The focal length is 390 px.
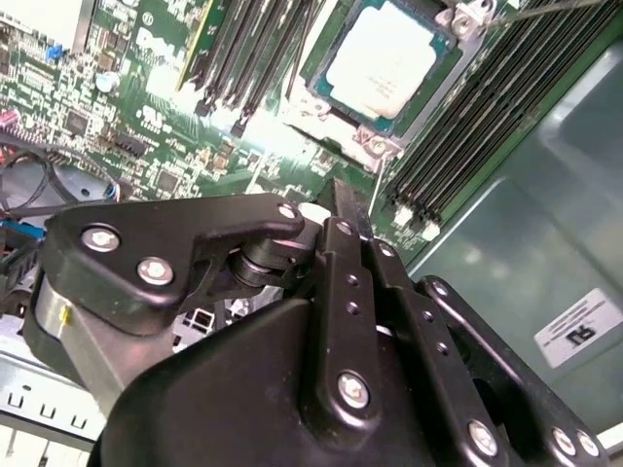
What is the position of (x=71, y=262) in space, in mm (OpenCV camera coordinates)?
(-40, 5, 64)

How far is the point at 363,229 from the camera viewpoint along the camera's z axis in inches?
5.28

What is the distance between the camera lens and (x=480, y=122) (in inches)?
8.13

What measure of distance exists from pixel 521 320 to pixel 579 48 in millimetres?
135

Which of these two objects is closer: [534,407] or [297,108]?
[534,407]

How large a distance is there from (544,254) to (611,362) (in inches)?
2.15

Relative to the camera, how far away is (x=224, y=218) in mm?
96

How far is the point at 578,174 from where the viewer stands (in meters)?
0.170

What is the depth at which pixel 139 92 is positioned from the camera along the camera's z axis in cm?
21.0

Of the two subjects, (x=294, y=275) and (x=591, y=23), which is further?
(x=591, y=23)

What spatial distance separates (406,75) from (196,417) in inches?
7.22

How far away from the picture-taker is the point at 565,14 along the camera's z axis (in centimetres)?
17.8

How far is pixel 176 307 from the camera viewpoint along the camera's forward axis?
7.0cm

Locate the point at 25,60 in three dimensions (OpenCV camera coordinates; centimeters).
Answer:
(-15.1, -9.1, 20.3)

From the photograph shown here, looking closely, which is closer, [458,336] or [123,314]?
[123,314]

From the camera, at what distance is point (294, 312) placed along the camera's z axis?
8.4 centimetres

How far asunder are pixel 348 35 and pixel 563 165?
0.119 meters

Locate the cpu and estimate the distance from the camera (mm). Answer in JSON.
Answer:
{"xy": [384, 57], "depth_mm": 187}
